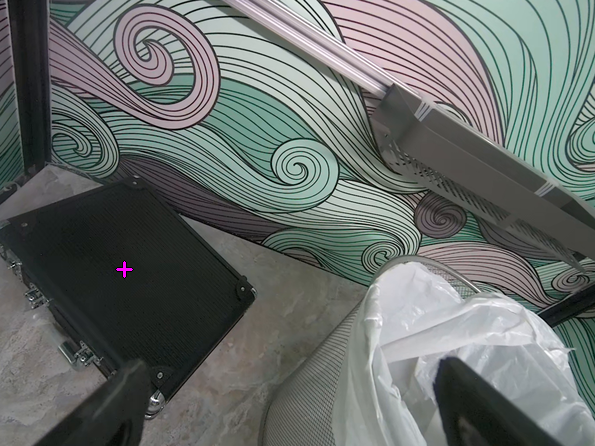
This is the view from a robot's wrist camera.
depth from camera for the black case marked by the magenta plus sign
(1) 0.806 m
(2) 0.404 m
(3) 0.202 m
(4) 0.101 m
2
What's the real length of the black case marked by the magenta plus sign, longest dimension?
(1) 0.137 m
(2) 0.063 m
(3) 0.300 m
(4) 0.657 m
3
